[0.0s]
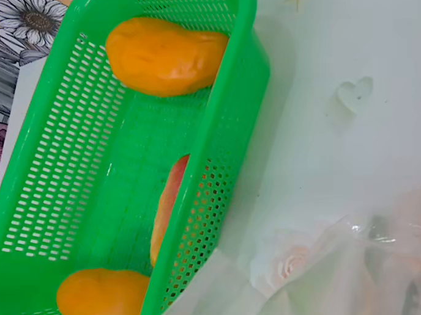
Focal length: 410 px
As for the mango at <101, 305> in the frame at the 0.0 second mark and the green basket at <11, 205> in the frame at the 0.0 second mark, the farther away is the green basket.
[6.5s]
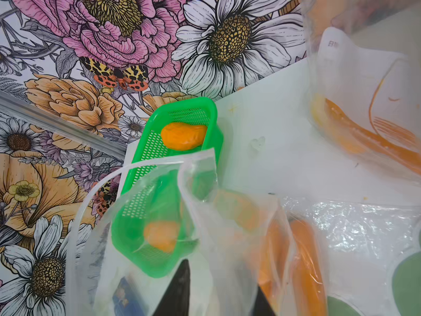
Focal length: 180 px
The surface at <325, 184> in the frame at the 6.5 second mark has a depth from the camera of 299mm.
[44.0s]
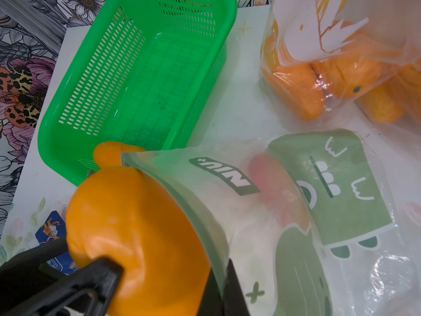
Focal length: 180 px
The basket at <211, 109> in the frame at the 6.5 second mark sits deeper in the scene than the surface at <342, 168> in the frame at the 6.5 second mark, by 99mm.
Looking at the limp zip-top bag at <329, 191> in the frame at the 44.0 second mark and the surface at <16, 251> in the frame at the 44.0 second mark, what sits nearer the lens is the limp zip-top bag at <329, 191> in the frame at the 44.0 second mark.
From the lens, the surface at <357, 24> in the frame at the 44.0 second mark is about 138mm away.
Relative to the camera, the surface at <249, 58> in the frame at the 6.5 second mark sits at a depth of 436mm.
